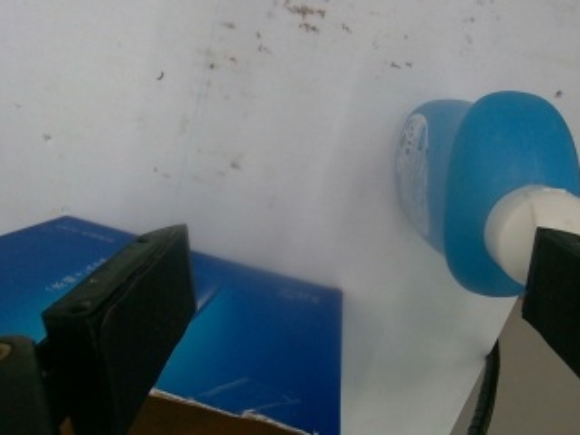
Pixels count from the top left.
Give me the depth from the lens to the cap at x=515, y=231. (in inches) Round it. approximately 5 inches
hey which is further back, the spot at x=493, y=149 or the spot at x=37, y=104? the spot at x=37, y=104
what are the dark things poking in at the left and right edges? they look like the black fingers of the gripper.
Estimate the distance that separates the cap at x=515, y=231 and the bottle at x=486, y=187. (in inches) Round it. approximately 1 inch
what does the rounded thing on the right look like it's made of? it looks like it's made of plastic.
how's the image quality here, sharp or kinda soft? a bit soft and grainy
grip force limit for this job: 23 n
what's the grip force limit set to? the grip force limit is 23 n.
